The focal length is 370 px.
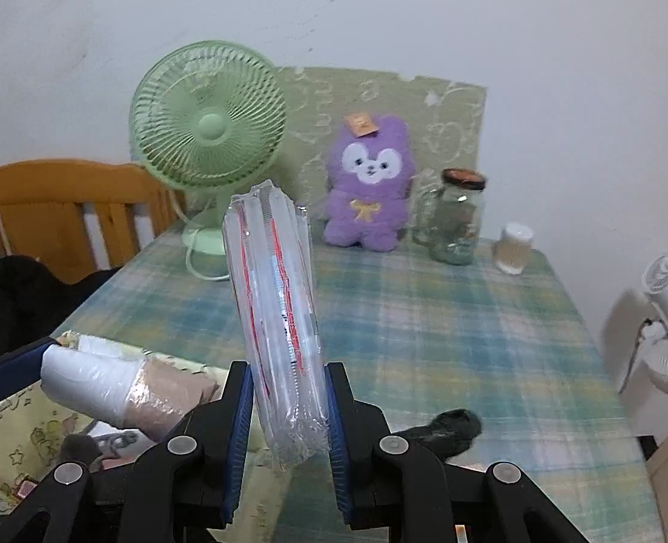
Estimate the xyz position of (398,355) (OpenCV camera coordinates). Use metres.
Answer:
(0.071, 0.090, 0.395)

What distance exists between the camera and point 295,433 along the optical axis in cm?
9.6

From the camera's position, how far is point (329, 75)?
56.8 centimetres

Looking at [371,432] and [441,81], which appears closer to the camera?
[371,432]

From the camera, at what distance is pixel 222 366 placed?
362mm

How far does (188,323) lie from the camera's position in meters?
0.41

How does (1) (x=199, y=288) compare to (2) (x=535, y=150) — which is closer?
(1) (x=199, y=288)

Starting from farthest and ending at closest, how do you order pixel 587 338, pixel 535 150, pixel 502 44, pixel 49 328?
1. pixel 49 328
2. pixel 535 150
3. pixel 502 44
4. pixel 587 338

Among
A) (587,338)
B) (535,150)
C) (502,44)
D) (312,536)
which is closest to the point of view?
(312,536)

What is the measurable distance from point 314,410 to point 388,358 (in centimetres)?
30.3

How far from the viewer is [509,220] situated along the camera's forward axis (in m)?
0.65

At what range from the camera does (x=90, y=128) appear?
643 millimetres

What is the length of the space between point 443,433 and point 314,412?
0.20m

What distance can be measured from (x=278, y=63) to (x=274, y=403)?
2.009 ft

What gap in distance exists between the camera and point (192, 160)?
44.7cm

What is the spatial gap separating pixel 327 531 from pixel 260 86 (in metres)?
0.48

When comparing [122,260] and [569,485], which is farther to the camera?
[122,260]

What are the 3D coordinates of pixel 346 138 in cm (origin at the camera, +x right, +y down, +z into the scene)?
(2.4, -21.2, 57.3)

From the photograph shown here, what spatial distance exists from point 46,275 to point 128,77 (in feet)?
1.67

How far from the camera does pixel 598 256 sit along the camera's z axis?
646 millimetres

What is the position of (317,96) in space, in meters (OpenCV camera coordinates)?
(-0.022, -0.299, 0.588)

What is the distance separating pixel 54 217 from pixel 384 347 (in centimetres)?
85.5

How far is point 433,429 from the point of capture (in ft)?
0.85
